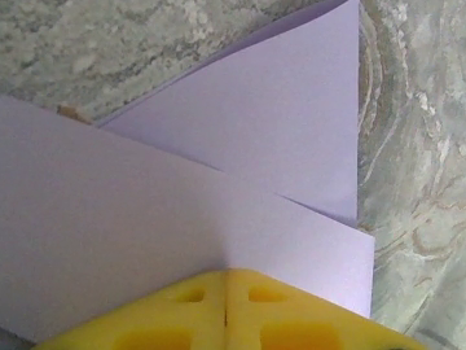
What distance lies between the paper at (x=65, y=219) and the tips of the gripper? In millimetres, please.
41 mm.
